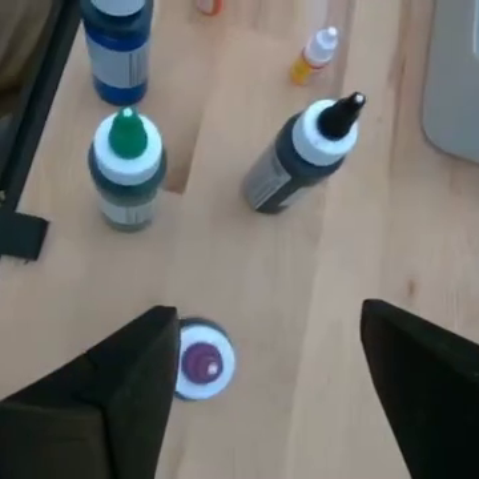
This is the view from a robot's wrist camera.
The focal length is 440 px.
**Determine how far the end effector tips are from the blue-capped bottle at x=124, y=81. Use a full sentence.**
The blue-capped bottle at x=124, y=81 sits 187 millimeters from the gripper's fingertips.

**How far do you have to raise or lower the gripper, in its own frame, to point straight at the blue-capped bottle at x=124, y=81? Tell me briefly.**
Move the gripper 53 millimeters up.

